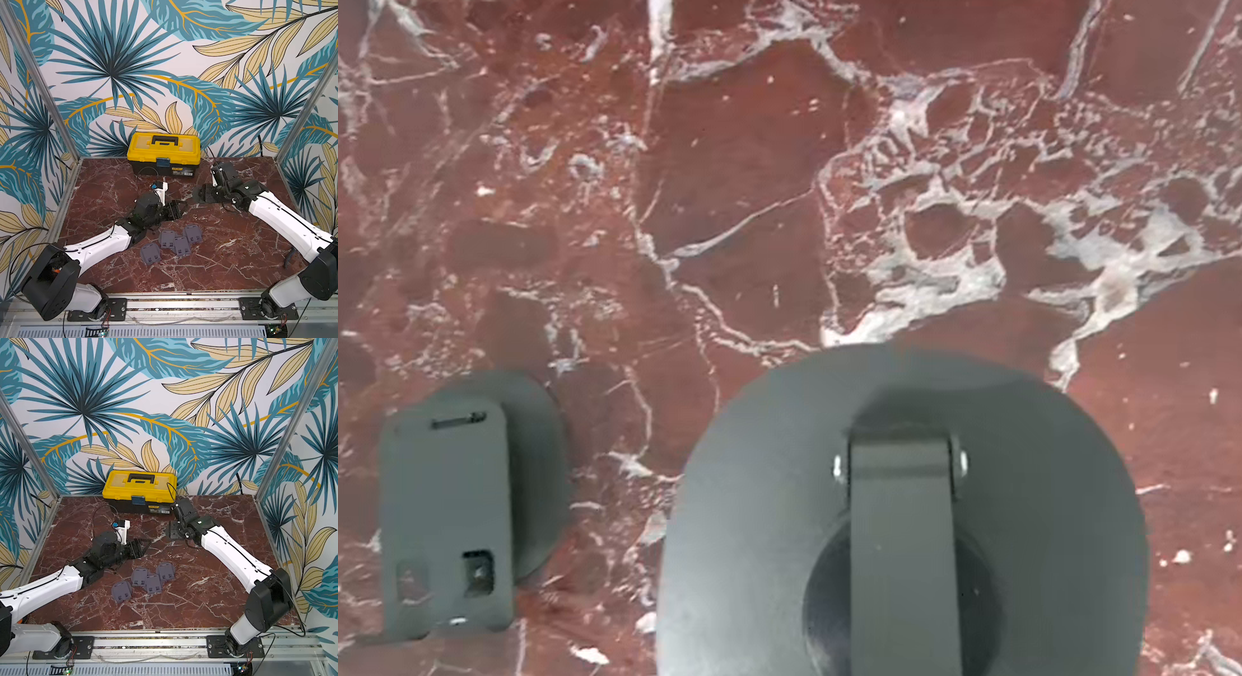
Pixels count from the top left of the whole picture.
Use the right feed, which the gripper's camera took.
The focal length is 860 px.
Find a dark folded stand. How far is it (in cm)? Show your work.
Location: (455, 500)
Edges: (379, 508), (566, 503)
Apparent size = √((566 − 379)² + (508 − 503)²) = 187 px
Physical size ≈ 7.0 cm
Depth = focal length × physical size ÷ apparent size = 860 × 7.0 ÷ 187 = 32.2 cm
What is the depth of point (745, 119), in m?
0.345
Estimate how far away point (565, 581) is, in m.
0.330
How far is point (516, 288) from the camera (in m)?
0.356
